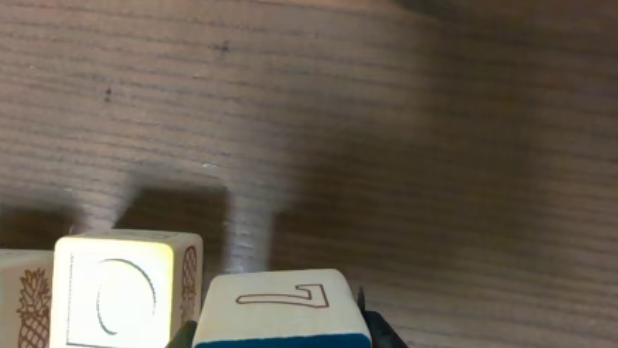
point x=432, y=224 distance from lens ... 0.135 meters
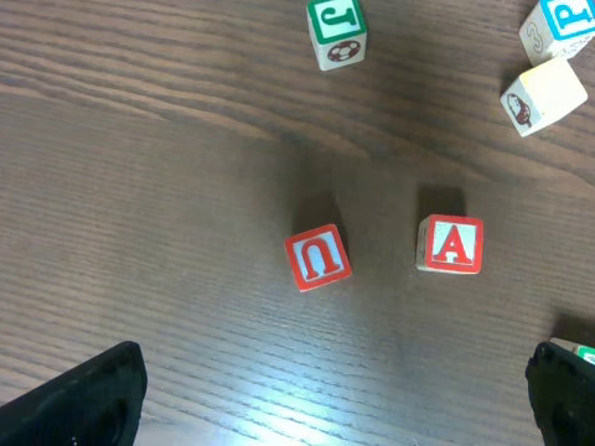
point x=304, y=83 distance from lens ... 0.263 meters
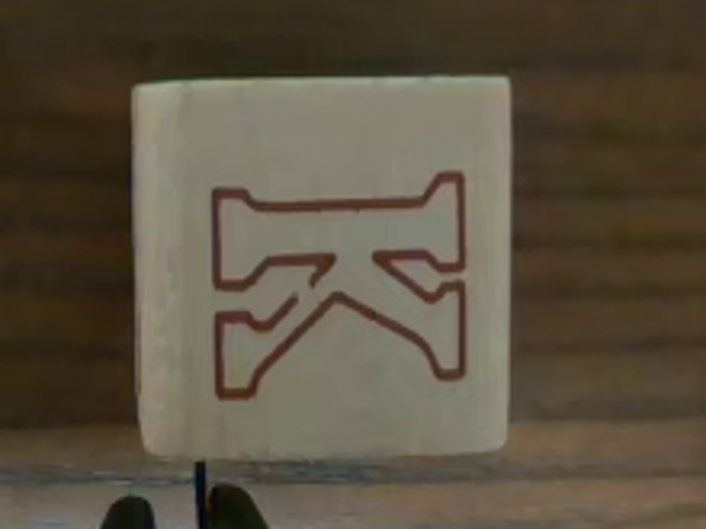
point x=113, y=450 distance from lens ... 0.111 meters
